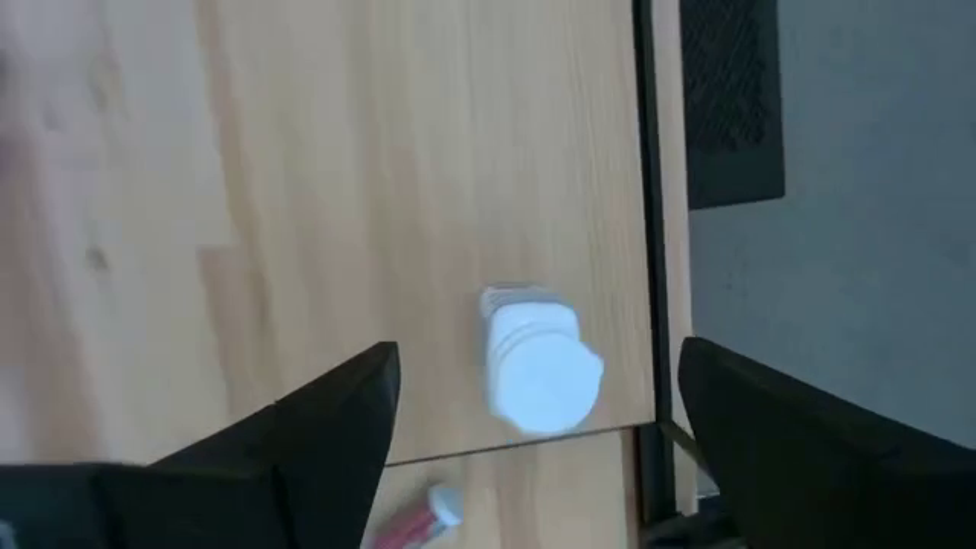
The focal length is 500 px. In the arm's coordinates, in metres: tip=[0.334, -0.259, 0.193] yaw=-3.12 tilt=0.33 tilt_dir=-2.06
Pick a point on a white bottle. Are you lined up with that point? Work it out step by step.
White bottle: pixel (543, 368)
Where the gripper would land: (467, 290)
Error right in the image: about 0.019 m
Error up in the image: about -0.020 m
Image right, in the arm's axes = (cos(yaw), sin(yaw)) = (cos(-3.12), sin(-3.12)) = (-1.000, -0.022)
Image up, in the arm's axes = (-sin(yaw), cos(yaw)) = (0.022, -1.000)
Move = error right * image right + error up * image up = 0.019 * (-1.000, -0.022) + (-0.020) * (0.022, -1.000) = (-0.019, 0.020) m
New position = tip + move = (0.334, -0.259) + (-0.019, 0.020) = (0.315, -0.239) m
Distance to move = sqrt((-0.019)^2 + 0.020^2) = 0.028 m
Lined up (within 0.02 m)? 0.028 >= 0.02, so no
